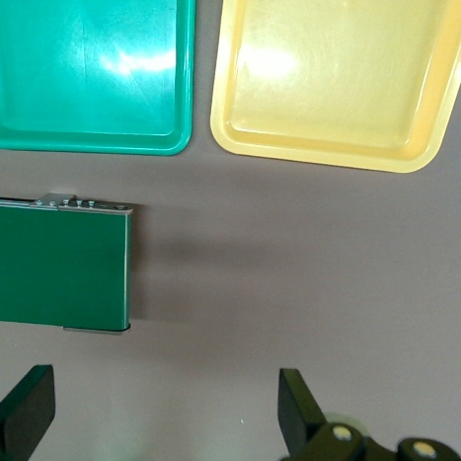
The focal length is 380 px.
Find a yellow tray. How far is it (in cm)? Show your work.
Pixel: (343, 83)
Opposite edges: (217, 63), (458, 87)
Size in pixels = sqrt((458 - 217)**2 + (87 - 63)**2) = 242 px
True size ~ 26.2 cm
Depth = focal length * true size / size in pixels = 380 * 26.2 / 242 = 41.1 cm
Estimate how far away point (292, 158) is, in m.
0.444
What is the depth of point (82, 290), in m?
0.460
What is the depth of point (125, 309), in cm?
47.2
